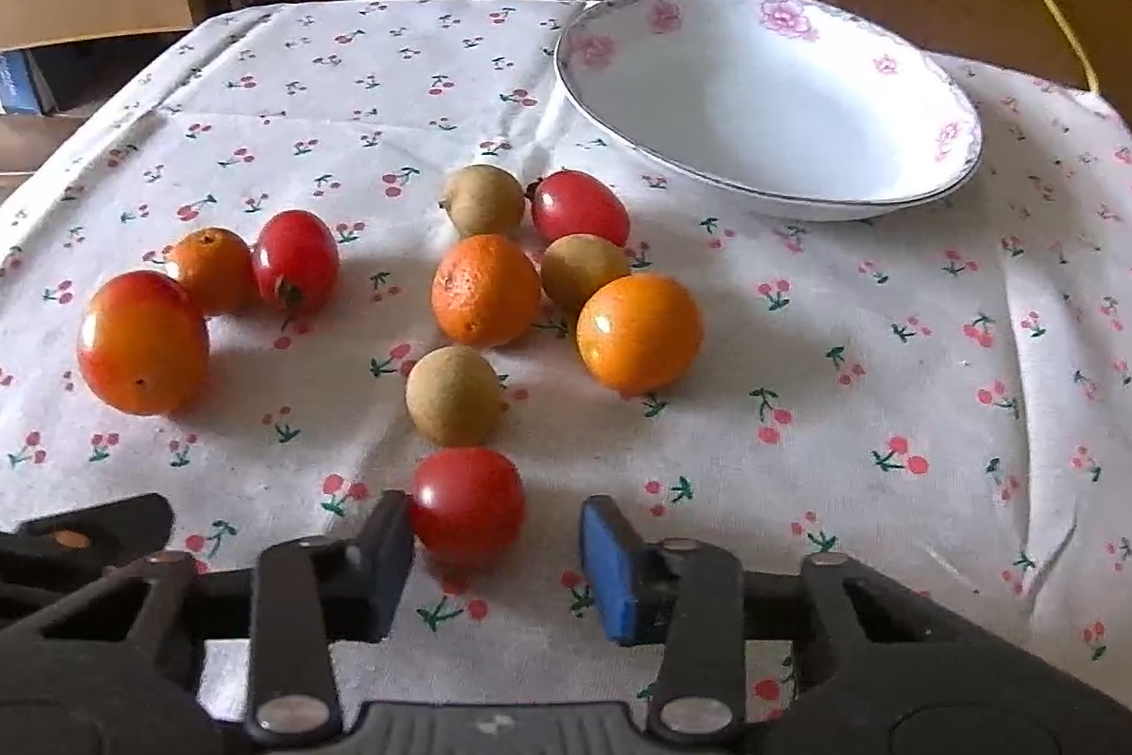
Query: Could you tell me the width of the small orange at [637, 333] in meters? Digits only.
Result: 0.035
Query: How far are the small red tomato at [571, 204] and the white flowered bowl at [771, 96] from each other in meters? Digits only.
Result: 0.139
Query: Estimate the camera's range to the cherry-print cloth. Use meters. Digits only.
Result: 0.182
